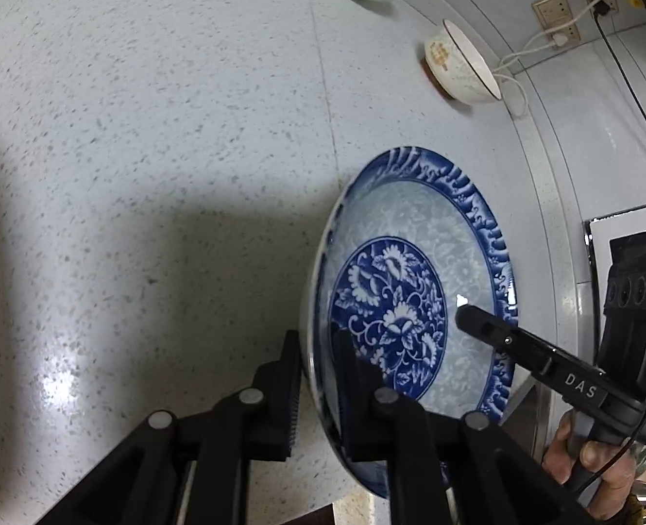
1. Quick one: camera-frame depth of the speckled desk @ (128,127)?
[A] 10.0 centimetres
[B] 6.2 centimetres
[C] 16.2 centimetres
[A] 10.0 centimetres
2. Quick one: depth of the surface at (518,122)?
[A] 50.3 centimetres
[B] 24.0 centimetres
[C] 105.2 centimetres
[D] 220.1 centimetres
[A] 50.3 centimetres
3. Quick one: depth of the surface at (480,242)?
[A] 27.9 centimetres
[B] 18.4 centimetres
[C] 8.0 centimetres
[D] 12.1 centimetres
[B] 18.4 centimetres
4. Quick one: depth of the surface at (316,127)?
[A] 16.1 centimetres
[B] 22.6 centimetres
[A] 16.1 centimetres
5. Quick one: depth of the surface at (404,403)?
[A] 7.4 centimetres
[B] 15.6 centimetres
[A] 7.4 centimetres
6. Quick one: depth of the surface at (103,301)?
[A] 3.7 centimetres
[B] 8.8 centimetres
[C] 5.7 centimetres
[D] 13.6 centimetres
[B] 8.8 centimetres
